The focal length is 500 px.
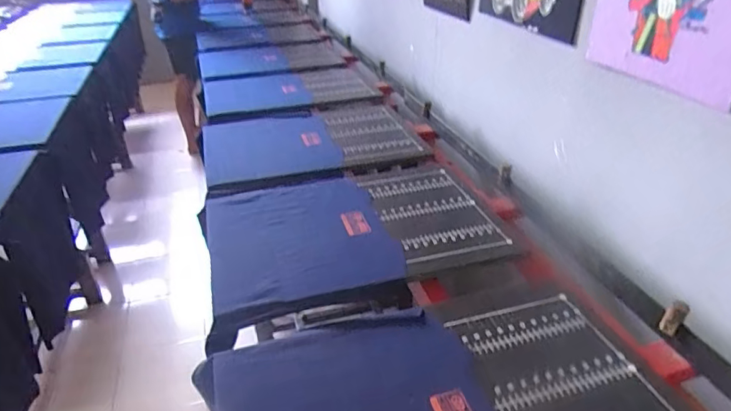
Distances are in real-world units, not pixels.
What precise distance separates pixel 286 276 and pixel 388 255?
0.20 metres

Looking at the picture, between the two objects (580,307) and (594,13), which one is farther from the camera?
(594,13)

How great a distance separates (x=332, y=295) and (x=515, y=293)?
310 millimetres

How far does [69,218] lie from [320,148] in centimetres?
89.8

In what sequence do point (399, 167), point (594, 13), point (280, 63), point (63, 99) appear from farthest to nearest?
point (280, 63)
point (63, 99)
point (399, 167)
point (594, 13)

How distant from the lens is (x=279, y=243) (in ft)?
3.29

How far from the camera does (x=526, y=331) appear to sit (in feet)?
2.54

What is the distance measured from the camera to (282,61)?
80.26 inches

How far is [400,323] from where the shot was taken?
794 mm

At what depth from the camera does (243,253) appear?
974 millimetres

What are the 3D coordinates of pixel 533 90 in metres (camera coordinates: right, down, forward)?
(0.387, -0.263, 1.145)

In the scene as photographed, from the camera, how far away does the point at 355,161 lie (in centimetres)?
132.7

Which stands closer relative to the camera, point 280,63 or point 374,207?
point 374,207

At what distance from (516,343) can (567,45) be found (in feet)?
2.02

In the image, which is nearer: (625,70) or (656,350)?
(656,350)

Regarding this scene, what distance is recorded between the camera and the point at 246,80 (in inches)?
71.10

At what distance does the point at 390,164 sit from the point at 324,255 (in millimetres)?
437

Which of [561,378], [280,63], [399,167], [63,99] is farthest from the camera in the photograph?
[280,63]

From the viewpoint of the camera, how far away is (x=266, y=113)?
60.16 inches

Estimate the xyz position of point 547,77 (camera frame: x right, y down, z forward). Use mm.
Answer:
(398, -279, 1089)

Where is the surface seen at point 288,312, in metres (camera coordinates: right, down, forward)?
(-0.128, 0.179, 0.831)

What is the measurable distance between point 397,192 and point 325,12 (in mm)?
1805

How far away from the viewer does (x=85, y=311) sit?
6.550 ft
